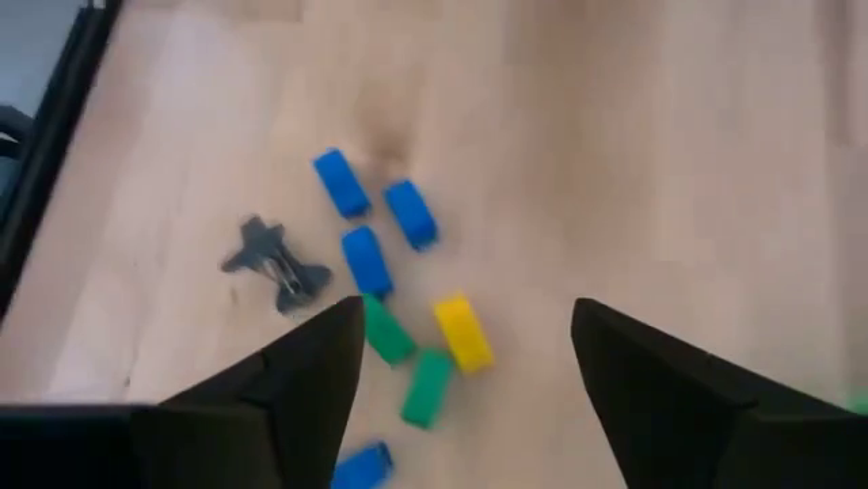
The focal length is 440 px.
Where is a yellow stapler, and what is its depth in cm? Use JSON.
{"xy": [464, 334], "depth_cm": 22.0}
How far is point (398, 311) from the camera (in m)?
0.246
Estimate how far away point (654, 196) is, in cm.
24.9
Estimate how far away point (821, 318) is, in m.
0.225
